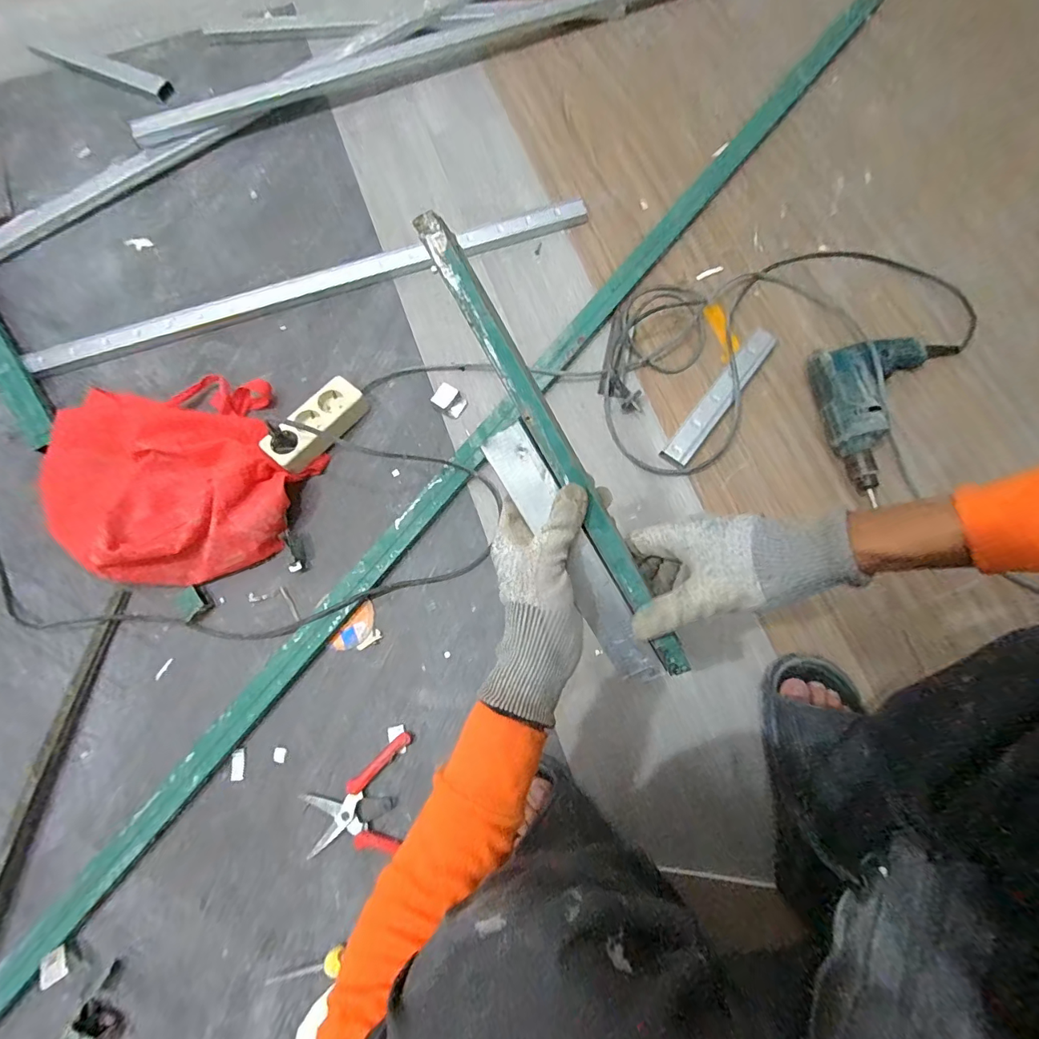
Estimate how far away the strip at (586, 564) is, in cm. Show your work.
Endpoints: (499, 432), (645, 679)
True size ≈ 22.7 cm
Size in pixels = √((645 − 499)² + (679 − 432)²) = 287 px
Focal length ≈ 460 px
Depth = focal length × true size ÷ size in pixels = 460 × 22.7 ÷ 287 = 36.4 cm
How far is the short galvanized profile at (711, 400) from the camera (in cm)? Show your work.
Endpoints: (768, 332), (671, 464)
True size ≈ 24.4 cm
Size in pixels = √((768 − 671)² + (464 − 332)²) = 164 px
Depth = focal length × true size ÷ size in pixels = 460 × 24.4 ÷ 164 = 68.4 cm
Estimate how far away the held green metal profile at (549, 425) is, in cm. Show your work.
Endpoints: (423, 214), (681, 674)
True size ≈ 40.7 cm
Size in pixels = √((681 − 423)² + (674 − 214)²) = 527 px
Depth = focal length × true size ÷ size in pixels = 460 × 40.7 ÷ 527 = 35.5 cm
